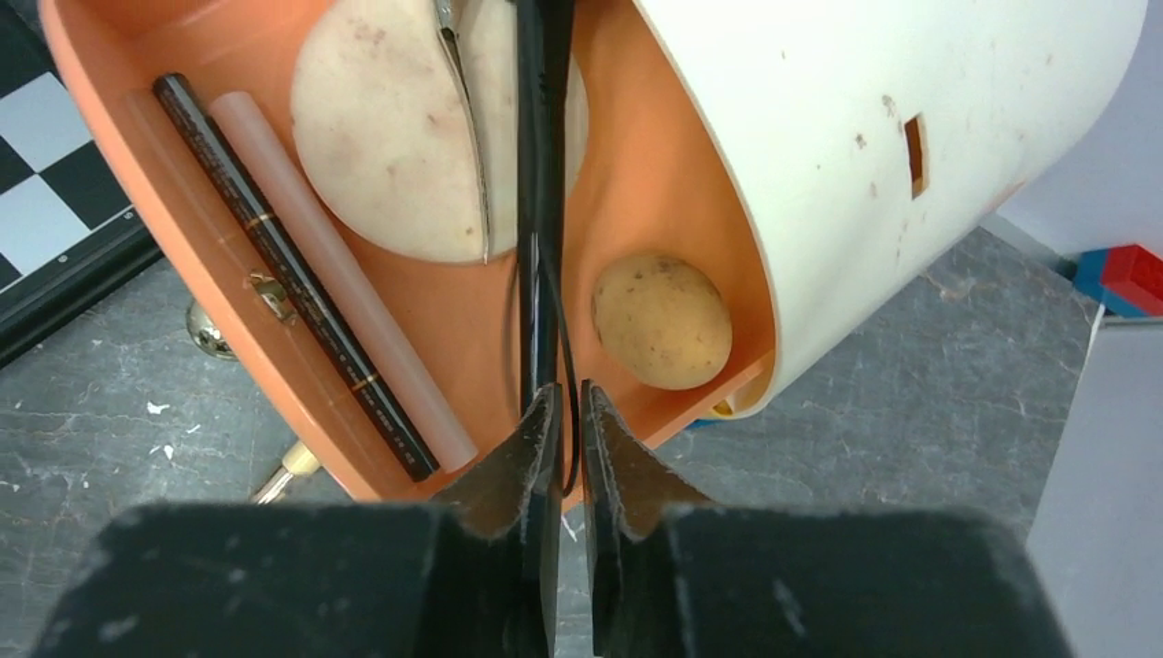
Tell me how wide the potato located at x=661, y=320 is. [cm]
About 4.8 cm
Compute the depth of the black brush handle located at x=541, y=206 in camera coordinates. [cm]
About 17.4 cm
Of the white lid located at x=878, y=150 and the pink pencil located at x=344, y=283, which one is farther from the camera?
The pink pencil
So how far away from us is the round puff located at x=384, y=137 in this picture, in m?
About 0.175 m
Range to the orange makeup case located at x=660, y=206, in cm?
About 19.5 cm
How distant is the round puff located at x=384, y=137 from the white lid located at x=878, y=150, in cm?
About 13.6 cm
